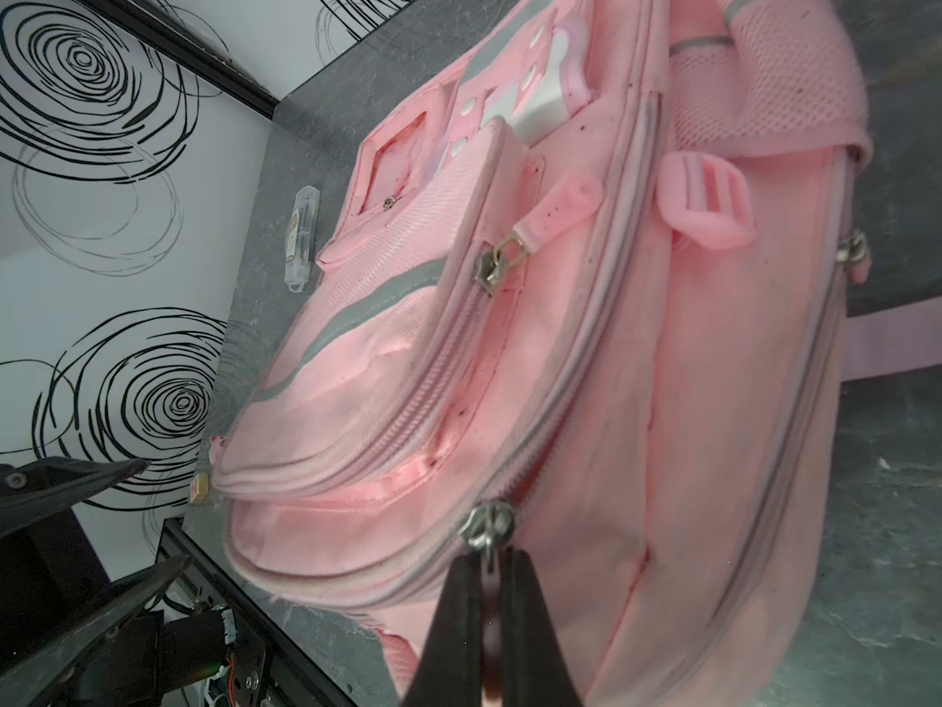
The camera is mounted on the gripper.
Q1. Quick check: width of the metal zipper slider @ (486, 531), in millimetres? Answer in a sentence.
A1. The estimated width of the metal zipper slider @ (486, 531) is 11 mm.

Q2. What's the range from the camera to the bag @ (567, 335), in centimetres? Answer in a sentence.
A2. In camera coordinates, the bag @ (567, 335) has a depth of 10.8 cm.

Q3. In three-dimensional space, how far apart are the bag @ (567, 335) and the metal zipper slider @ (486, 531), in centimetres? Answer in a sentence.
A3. The estimated distance from the metal zipper slider @ (486, 531) to the bag @ (567, 335) is 5.0 cm.

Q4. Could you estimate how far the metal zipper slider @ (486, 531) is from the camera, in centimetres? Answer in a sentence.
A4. The range from the camera to the metal zipper slider @ (486, 531) is 8.9 cm.

